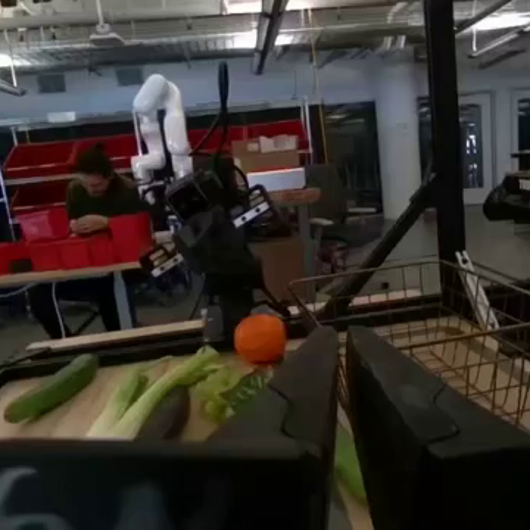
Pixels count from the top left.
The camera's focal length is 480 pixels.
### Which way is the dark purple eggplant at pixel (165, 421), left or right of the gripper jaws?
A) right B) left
B

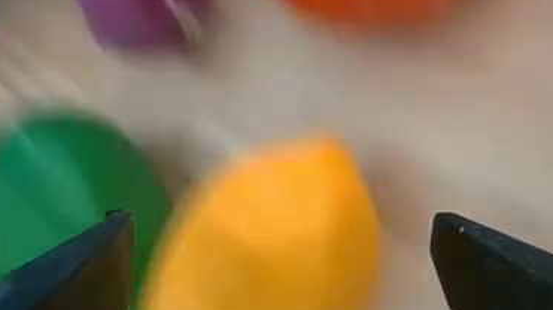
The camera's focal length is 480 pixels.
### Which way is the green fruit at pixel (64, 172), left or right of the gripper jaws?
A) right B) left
B

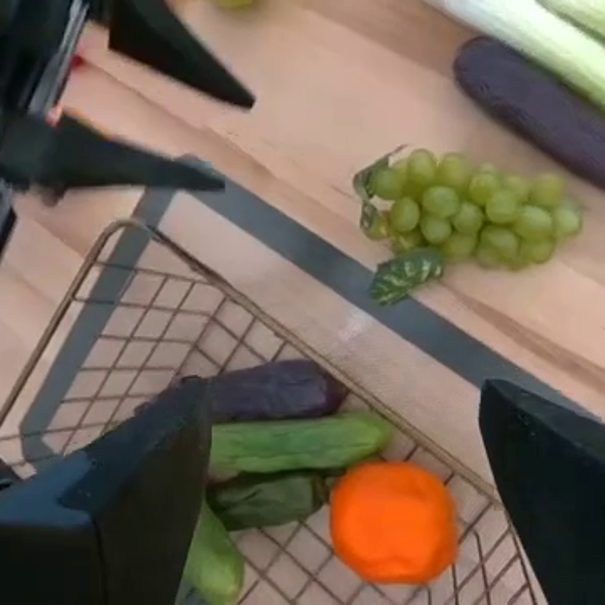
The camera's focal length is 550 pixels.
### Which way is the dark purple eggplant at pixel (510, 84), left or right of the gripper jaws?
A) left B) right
B

